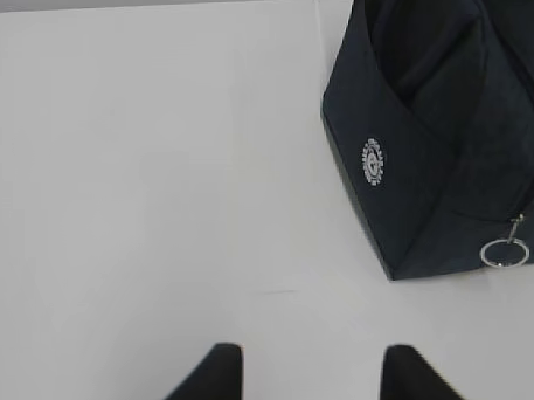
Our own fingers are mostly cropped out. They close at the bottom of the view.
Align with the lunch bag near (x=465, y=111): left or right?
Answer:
right
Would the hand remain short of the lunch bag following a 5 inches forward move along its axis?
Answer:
yes
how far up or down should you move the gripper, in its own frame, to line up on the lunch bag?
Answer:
up by 0.8 inches
